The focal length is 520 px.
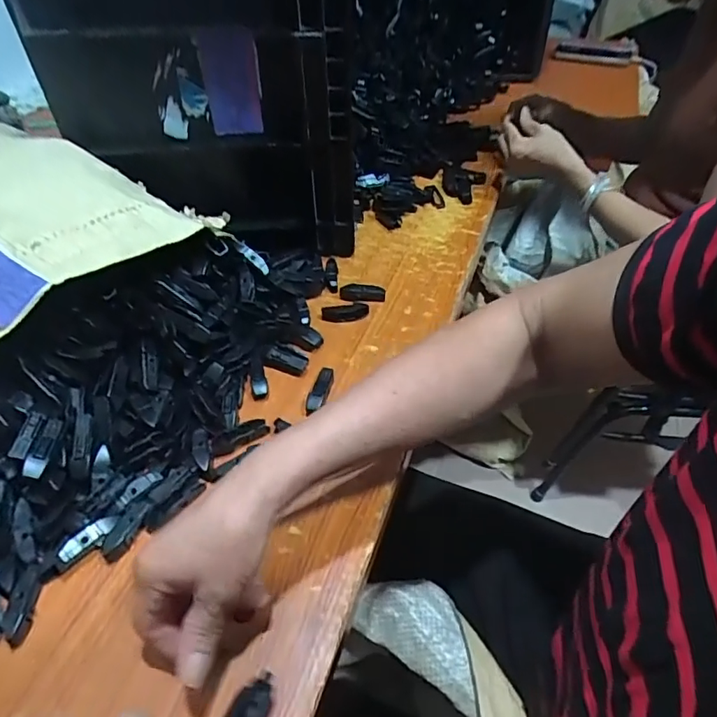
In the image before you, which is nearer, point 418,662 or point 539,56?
point 418,662

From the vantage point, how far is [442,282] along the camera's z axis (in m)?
0.618

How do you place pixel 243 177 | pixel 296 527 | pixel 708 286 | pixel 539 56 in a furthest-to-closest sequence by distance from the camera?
pixel 539 56
pixel 243 177
pixel 296 527
pixel 708 286

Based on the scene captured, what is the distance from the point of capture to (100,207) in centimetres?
47.3

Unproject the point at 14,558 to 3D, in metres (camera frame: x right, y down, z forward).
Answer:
(-0.255, 0.148, 0.381)

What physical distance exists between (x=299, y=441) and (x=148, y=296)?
0.259 meters

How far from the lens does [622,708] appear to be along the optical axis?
246mm

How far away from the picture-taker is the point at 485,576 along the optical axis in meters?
0.479

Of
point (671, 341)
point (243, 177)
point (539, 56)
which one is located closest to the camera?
point (671, 341)

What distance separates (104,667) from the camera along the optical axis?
0.346 metres

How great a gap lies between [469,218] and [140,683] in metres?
0.631

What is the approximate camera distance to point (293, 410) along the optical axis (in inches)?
19.36

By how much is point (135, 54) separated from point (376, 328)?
0.356m

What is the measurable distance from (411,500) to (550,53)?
3.448 feet

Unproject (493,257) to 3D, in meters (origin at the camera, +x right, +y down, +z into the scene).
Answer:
(0.208, -0.155, 0.792)

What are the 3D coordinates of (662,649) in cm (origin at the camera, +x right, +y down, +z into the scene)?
(13.7, 13.1, 23.3)

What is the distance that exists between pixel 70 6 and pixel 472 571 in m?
0.799

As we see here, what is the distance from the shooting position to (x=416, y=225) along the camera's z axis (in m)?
0.710

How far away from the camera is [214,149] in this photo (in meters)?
0.549

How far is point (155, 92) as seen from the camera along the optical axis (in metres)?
0.526

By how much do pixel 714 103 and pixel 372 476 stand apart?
587mm

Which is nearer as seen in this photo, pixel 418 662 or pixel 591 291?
pixel 591 291
